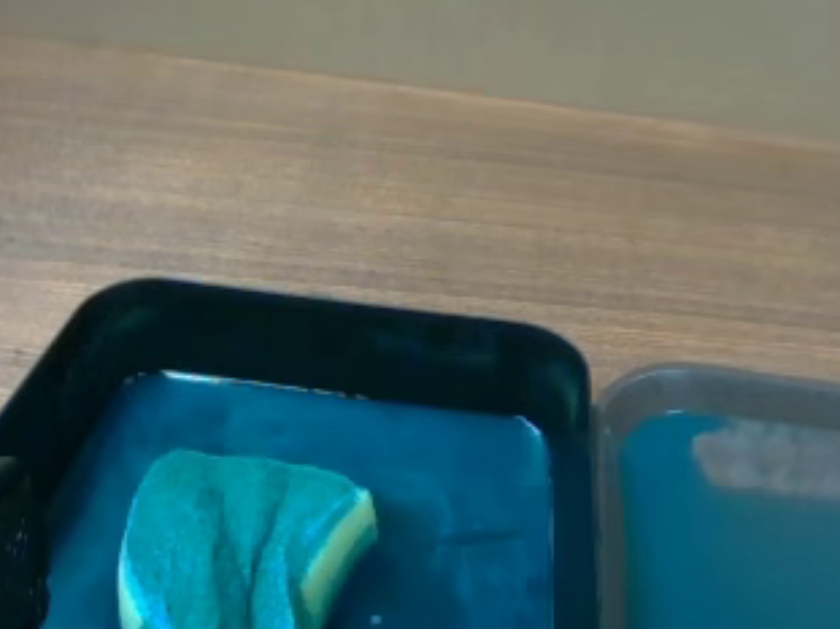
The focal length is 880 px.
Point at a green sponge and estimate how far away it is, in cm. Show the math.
Pixel: (252, 530)
Edges: (120, 565), (352, 565)
Span in pixels = 352 - 120 = 232 px
Actual span ≈ 6.4 cm
Distance from the camera = focal length × actual span / span in pixels = 880 × 6.4 / 232 = 24.3 cm
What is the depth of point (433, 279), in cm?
42.3
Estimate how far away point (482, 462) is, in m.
0.322
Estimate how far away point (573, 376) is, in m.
0.320
